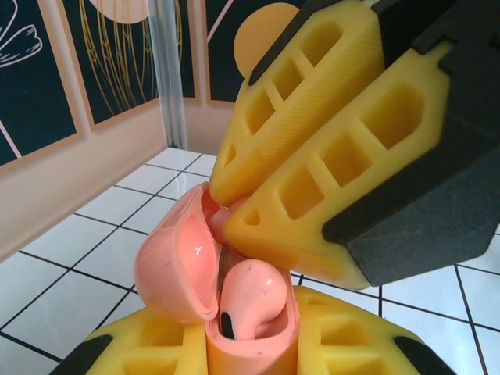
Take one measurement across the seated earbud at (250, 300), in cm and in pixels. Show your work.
Physical size ~ 1.5 cm
Edges: (220, 300), (285, 300)
Size in pixels = 285 - 220 = 65 px
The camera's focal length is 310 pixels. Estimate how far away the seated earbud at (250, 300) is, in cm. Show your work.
Distance = focal length * physical size / size in pixels = 310 * 1.5 / 65 = 7.2 cm
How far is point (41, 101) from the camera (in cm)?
47.5
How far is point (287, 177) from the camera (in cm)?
7.2
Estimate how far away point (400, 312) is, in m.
0.366
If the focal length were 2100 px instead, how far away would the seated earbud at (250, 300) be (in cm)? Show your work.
Distance = focal length * physical size / size in pixels = 2100 * 1.5 / 65 = 48.5 cm
